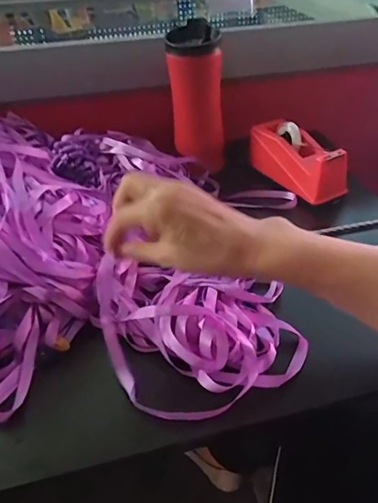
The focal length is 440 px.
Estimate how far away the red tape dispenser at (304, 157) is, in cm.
60.3
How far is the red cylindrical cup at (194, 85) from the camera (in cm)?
62.1
